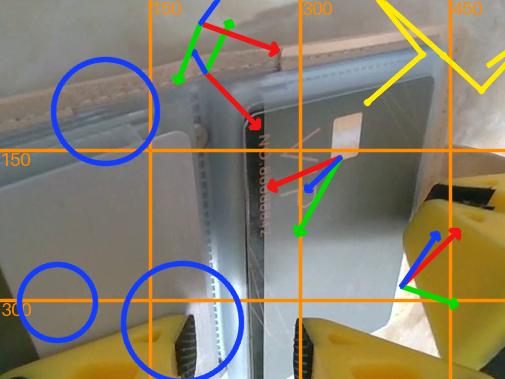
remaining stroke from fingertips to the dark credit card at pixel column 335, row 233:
2.0cm.
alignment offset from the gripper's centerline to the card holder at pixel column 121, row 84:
2.3cm left, 5.5cm up.
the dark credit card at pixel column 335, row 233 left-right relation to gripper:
Right.
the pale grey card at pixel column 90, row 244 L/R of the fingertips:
Left.
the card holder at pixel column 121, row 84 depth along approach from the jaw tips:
0.6cm.
